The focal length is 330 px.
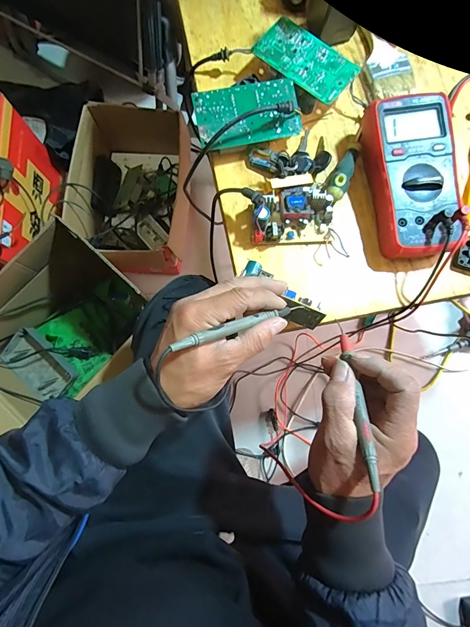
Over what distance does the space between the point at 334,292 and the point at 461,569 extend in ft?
2.962

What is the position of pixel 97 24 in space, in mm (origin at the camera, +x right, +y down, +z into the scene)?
(-427, -894, 1036)

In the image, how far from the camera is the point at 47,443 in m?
0.269

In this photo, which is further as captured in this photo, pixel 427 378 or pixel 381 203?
pixel 427 378

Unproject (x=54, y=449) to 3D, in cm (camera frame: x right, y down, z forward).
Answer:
(-14.4, 10.9, 26.7)

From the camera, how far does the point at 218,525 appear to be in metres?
0.429

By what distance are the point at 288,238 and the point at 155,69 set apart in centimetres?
64.9

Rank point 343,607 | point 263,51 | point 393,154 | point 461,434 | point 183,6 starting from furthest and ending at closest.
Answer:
point 461,434
point 183,6
point 263,51
point 393,154
point 343,607

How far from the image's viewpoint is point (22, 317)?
732 mm

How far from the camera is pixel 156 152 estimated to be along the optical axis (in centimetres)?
98.9

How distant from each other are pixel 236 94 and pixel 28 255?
1.415 ft

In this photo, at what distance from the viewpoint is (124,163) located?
3.310 feet

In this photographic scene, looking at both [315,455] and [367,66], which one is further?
[367,66]

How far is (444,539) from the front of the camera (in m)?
0.847

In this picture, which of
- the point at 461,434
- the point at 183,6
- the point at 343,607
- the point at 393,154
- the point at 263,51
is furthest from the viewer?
the point at 461,434

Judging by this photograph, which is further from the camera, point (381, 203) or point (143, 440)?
point (381, 203)

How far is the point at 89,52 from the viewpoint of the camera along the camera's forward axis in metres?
1.123

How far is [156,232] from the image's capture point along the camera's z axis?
2.982ft

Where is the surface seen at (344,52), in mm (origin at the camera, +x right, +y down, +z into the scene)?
(150, -356, 456)

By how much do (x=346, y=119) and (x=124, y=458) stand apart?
1.545 feet

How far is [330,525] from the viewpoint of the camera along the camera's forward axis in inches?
10.87

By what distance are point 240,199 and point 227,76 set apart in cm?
18.0

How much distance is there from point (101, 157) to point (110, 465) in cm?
90.1
